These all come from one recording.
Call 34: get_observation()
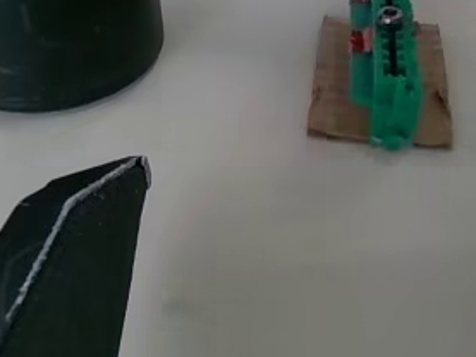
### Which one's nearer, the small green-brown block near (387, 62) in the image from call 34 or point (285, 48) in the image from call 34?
The small green-brown block near (387, 62) in the image from call 34.

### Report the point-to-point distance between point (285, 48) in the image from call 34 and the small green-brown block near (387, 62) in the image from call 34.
35 mm.

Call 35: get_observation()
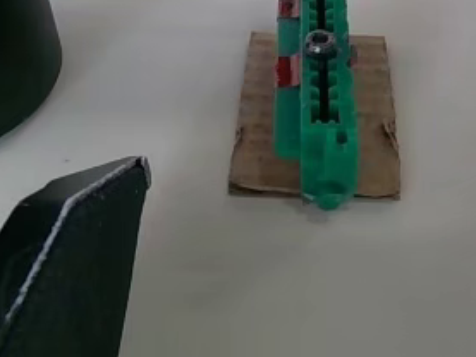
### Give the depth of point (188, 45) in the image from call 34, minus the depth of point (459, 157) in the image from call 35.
40 mm.

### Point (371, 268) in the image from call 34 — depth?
111 mm.

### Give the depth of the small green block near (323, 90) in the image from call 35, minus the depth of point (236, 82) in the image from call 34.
-35 mm.

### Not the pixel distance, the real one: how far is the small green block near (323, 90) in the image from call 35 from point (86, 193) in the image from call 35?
45 mm.

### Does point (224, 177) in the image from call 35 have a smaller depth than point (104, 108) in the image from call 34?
Yes.

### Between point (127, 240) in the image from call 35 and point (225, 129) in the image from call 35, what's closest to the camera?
Point (127, 240) in the image from call 35.

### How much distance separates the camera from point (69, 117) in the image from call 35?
128 mm.

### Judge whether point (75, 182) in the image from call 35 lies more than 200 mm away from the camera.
No.

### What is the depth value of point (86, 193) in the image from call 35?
85 mm.

